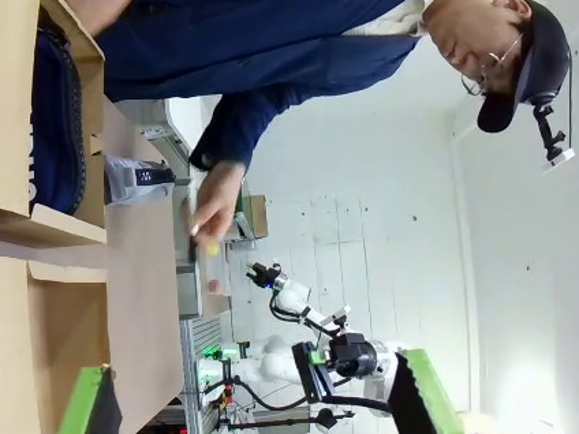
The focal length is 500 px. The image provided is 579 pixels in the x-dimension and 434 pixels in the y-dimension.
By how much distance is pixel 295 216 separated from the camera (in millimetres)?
3659

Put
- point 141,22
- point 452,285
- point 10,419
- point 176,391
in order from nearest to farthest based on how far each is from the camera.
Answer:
point 10,419 → point 141,22 → point 176,391 → point 452,285

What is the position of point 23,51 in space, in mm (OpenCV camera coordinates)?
(-219, -143, 358)

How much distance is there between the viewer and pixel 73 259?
0.61 m

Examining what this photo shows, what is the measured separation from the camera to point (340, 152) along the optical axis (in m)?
3.72

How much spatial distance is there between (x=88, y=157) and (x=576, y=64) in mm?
2301

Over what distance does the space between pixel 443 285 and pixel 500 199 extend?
0.85 m

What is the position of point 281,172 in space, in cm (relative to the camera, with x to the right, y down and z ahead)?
(-5.3, -33.3, 371.1)

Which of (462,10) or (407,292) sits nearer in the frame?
(462,10)

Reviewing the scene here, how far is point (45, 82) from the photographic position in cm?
46.2

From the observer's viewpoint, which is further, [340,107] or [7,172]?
[340,107]

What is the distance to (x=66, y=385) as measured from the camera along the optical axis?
20.28 inches

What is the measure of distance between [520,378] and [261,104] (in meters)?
2.60

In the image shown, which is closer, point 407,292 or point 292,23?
point 292,23

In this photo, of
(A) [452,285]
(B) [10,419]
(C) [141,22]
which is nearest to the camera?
(B) [10,419]

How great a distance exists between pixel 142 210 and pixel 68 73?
0.49m

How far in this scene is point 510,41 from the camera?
2.156ft

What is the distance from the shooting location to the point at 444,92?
341.5cm

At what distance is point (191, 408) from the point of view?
2011 millimetres

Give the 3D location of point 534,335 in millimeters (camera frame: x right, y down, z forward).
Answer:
(1423, 650, 2560)

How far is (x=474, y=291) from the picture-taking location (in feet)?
11.20

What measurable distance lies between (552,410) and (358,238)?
184.7cm

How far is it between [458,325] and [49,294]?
340.6cm
